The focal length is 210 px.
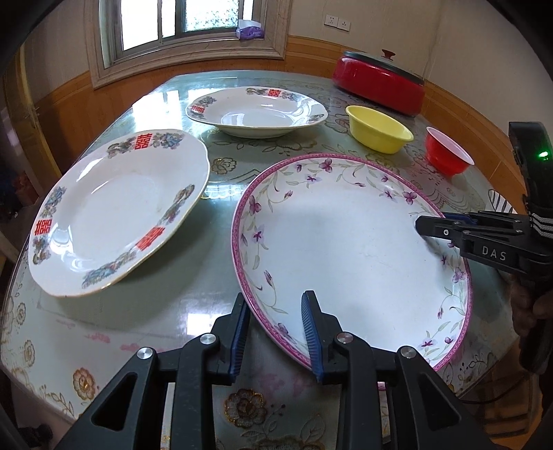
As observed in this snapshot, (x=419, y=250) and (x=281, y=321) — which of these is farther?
(x=419, y=250)

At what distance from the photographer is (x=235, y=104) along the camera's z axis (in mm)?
297

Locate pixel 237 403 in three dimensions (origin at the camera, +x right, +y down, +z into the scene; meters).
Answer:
(-0.022, 0.095, 0.098)

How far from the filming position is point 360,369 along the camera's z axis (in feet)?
0.200

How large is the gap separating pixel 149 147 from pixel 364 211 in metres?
0.233

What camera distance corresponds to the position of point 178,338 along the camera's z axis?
0.379ft

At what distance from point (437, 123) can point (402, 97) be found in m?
1.107

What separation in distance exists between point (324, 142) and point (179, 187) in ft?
0.696

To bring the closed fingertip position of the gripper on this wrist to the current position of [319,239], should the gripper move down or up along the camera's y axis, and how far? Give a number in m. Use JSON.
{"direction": "up", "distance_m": 0.036}

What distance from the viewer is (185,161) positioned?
0.169 m

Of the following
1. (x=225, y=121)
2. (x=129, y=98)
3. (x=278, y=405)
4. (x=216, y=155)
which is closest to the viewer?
(x=278, y=405)

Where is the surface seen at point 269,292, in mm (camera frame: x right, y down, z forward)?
(-4, 32, 131)

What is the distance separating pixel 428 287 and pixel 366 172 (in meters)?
0.131

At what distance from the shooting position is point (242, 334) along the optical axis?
0.089 metres

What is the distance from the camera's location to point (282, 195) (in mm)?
177

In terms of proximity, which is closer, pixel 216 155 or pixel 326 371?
pixel 326 371

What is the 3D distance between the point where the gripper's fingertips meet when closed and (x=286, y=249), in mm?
38

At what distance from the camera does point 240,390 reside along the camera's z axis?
0.103 m

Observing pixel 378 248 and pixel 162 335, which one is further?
pixel 378 248

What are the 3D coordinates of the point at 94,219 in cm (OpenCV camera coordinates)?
(-17.4, -2.2, 14.9)

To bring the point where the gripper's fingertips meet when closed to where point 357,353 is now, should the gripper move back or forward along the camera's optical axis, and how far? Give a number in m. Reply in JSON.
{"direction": "back", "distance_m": 0.062}

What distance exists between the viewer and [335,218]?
177 mm

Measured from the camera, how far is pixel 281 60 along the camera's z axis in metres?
0.977

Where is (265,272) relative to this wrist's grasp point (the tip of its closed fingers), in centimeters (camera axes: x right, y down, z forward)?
(-0.6, -1.5, 0.8)

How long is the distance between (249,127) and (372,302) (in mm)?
201

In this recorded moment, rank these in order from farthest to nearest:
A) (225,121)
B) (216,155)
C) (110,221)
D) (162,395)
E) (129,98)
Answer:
(129,98)
(225,121)
(216,155)
(110,221)
(162,395)

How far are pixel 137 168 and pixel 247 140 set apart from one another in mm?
144
